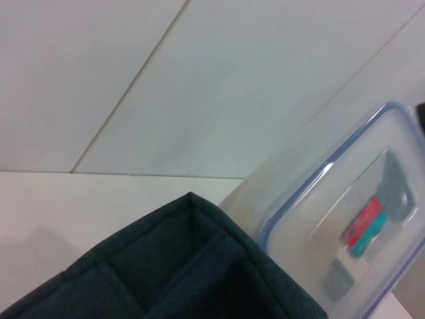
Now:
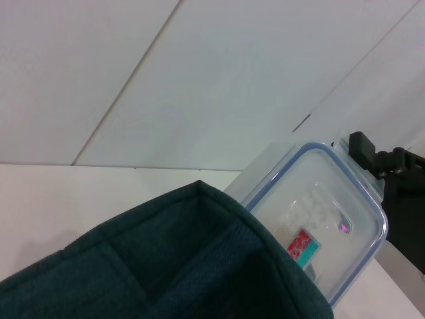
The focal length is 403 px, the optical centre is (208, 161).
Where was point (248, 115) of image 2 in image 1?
[247, 124]
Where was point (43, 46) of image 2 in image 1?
[43, 58]
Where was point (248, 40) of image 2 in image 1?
[245, 51]
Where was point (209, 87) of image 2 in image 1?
[207, 97]
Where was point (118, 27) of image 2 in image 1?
[116, 40]
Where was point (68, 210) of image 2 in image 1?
[67, 217]
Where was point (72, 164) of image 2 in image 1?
[71, 171]
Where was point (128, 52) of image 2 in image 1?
[126, 63]
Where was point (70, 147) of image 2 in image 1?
[70, 154]
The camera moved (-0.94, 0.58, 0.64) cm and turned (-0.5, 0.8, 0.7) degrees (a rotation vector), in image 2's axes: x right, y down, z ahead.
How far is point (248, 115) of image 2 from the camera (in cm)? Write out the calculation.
Same point in image 1: (247, 124)
Lens distortion: small
Without the rotation = (247, 124) rotated by (0.5, -0.8, -0.7) degrees = (241, 120)
Shift in x = 241 - 248 = -7 px, too small to triangulate
Estimated depth ≈ 57.0 cm
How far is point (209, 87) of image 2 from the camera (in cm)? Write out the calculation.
Same point in image 1: (207, 97)
Lens distortion: small
Without the rotation = (207, 97) rotated by (0.5, -0.8, -0.7) degrees = (201, 93)
Shift in x = 201 - 209 = -8 px, too small to triangulate
Estimated depth ≈ 47.0 cm
